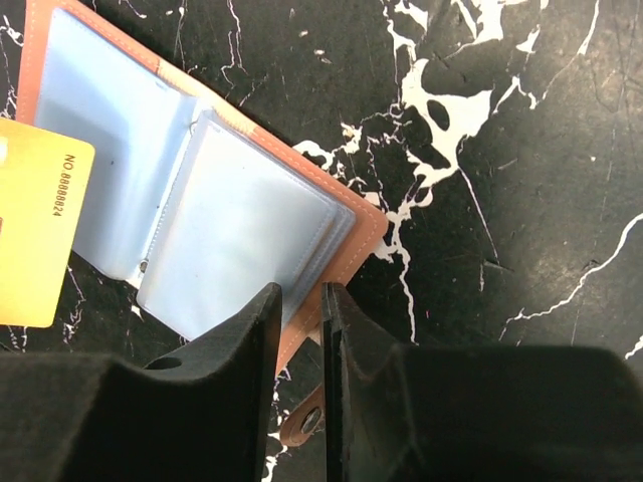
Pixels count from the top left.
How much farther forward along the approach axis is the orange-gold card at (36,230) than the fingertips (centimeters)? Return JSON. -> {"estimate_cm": 1.2}
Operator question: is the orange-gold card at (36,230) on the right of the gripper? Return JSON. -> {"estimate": false}
